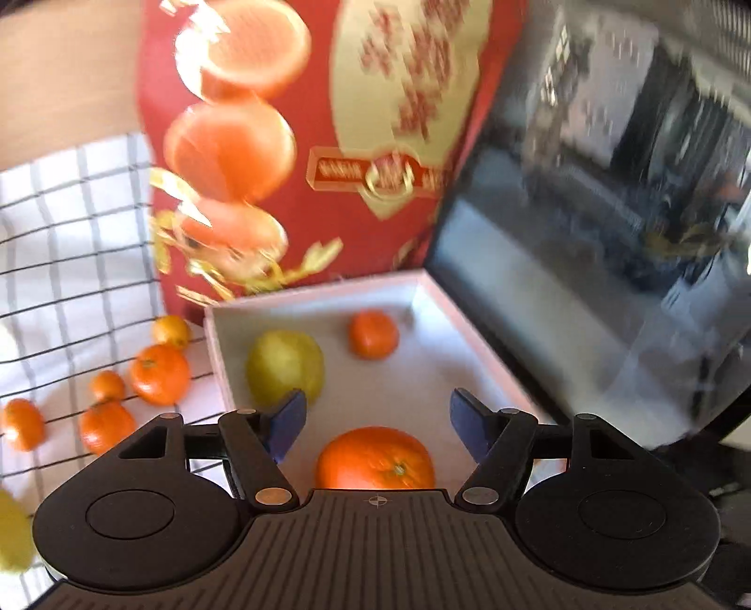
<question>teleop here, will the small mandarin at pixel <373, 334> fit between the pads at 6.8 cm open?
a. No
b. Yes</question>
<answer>b.</answer>
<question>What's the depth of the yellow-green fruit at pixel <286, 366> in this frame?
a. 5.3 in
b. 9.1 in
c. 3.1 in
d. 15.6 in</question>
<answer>b.</answer>
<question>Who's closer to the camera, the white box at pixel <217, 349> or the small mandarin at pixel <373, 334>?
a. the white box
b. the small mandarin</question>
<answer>a.</answer>
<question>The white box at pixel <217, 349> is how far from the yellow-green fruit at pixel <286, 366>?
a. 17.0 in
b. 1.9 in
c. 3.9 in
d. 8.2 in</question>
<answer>b.</answer>
